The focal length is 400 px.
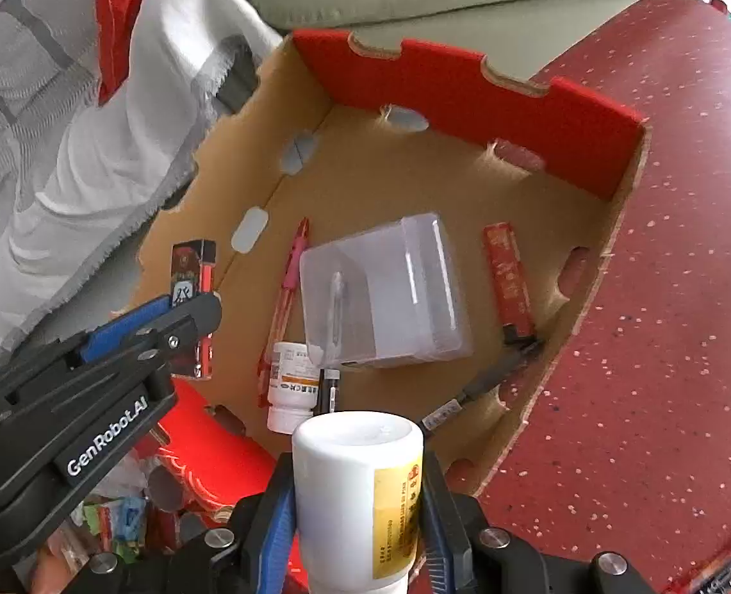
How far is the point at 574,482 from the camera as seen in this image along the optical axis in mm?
192

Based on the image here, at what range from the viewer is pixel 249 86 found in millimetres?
790

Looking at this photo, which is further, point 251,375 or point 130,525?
point 130,525

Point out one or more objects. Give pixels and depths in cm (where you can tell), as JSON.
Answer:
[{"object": "tabletop", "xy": [706, 308]}, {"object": "white bottle", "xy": [354, 513], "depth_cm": 8.3}]

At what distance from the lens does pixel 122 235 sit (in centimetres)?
98.4

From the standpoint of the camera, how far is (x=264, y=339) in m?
0.283

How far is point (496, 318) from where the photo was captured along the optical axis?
23.3cm

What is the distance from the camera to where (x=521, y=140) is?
0.768 ft

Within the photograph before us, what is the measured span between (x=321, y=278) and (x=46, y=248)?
115.0 cm

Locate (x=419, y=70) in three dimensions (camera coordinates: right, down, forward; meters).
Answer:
(0.034, -0.145, 0.221)

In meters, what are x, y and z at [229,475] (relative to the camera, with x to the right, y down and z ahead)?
(-0.083, 0.105, 0.211)

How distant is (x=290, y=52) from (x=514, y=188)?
7.36 inches

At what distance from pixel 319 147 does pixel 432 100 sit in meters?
0.106

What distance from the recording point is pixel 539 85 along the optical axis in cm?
18.2

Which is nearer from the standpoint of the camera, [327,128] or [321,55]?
[321,55]

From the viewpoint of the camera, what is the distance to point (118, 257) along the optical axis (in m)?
1.095

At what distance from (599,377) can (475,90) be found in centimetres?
18.8

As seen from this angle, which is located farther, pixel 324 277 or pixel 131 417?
pixel 324 277
